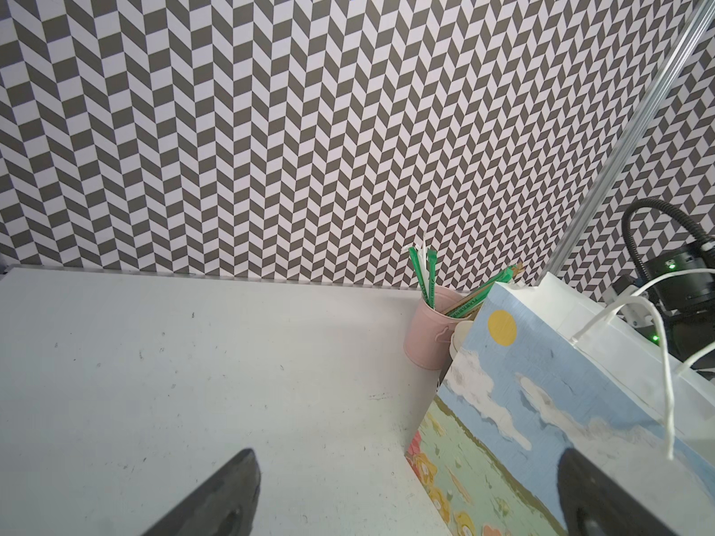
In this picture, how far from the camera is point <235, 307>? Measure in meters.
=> About 0.561 m.
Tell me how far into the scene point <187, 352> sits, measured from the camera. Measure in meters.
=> 0.463 m, roughly.
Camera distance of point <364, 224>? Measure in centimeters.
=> Roughly 66.6 cm from the viewpoint.
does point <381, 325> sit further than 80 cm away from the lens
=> nope
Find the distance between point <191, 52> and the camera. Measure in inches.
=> Its depth is about 19.3 in.
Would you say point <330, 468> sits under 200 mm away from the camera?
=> nope
